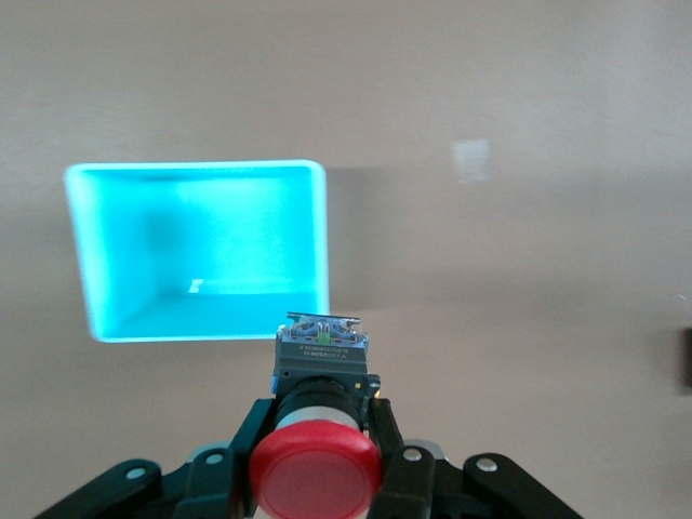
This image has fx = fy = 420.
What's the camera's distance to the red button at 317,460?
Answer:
I'd say 0.112 meters.
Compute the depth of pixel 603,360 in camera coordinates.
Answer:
I'd say 0.351 meters.
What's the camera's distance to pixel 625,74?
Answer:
Depth: 0.302 meters.
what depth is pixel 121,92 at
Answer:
It's about 0.294 meters away.
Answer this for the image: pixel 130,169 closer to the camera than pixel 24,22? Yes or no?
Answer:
yes
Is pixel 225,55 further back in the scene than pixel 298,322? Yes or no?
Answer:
yes
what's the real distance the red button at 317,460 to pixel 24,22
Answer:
Around 0.347 meters.
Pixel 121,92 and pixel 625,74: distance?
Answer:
Around 0.362 meters.
